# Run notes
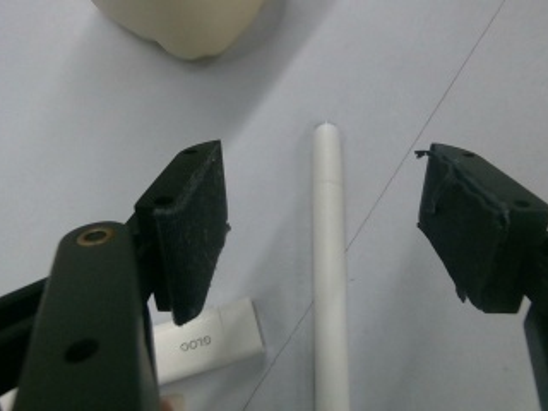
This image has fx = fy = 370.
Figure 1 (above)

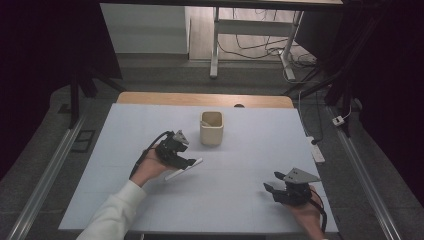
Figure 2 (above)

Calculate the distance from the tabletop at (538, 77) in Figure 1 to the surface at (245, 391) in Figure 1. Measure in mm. 196 mm
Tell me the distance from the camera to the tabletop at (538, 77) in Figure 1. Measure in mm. 172 mm
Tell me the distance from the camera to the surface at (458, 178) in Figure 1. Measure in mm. 91 mm
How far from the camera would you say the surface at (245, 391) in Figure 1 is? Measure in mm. 143 mm
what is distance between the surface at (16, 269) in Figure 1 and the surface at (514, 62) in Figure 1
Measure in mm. 247 mm
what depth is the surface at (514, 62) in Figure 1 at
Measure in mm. 175 mm
